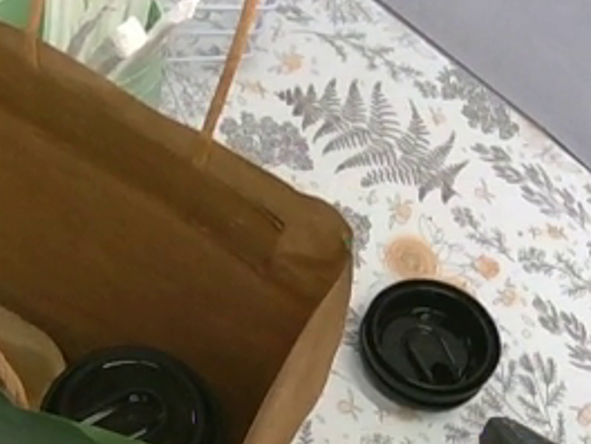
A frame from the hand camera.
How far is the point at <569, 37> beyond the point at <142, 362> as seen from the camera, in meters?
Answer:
~0.272 m
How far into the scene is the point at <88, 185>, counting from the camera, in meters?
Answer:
~0.375 m
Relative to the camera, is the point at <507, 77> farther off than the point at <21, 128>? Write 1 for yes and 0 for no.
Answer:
1
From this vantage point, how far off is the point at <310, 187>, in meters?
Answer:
~0.662 m
